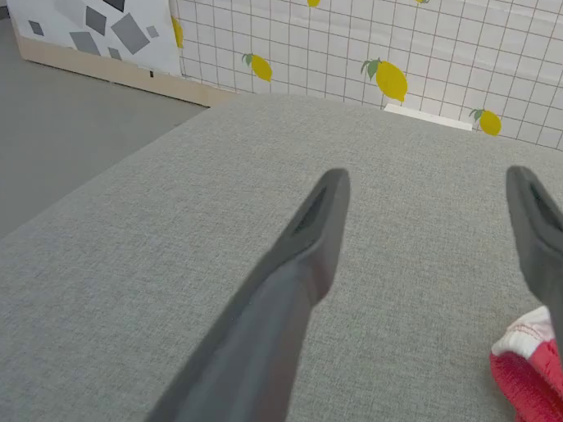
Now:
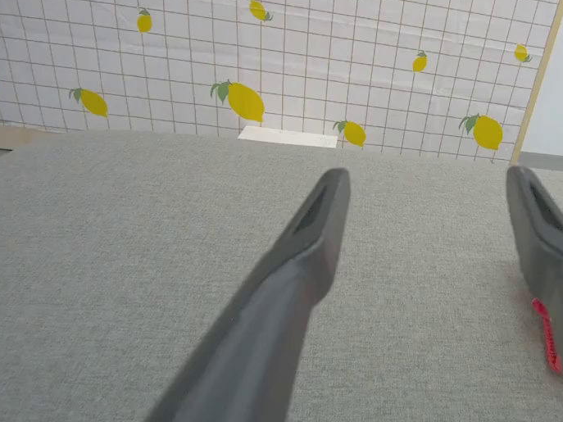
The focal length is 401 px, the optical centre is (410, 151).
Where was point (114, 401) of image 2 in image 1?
[349, 351]
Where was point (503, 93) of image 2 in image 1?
out of view
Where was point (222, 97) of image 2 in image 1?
[371, 74]
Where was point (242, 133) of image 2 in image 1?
[383, 110]
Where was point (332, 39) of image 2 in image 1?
[484, 26]
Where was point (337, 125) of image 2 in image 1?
[474, 113]
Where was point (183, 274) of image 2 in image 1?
[392, 240]
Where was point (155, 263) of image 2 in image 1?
[365, 225]
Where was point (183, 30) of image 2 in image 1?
[345, 7]
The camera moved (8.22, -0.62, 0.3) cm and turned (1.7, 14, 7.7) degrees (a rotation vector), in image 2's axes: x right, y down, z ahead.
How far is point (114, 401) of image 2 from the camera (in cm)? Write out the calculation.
In image 1: (349, 351)
Lens distortion: too large to triangulate
Depth by eye ≈ 19.5 cm
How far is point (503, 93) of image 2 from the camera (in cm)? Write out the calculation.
In image 1: out of view, so can't triangulate
Depth by eye ≈ 98.2 cm
